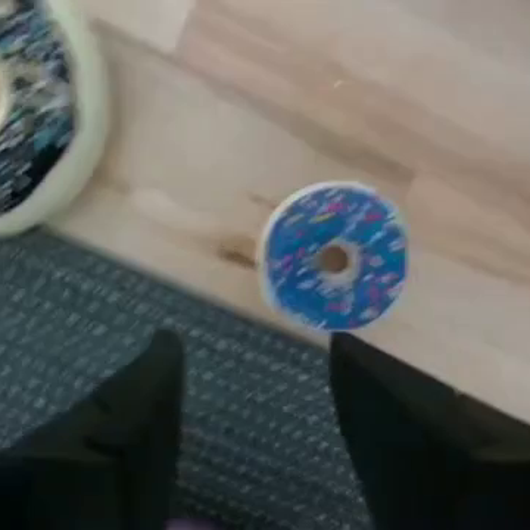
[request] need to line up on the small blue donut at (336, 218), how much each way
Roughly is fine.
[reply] 1 inch to the right and 1 inch up to line up with the small blue donut at (336, 218).
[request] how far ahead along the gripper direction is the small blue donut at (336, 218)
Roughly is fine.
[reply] The small blue donut at (336, 218): 2 inches.
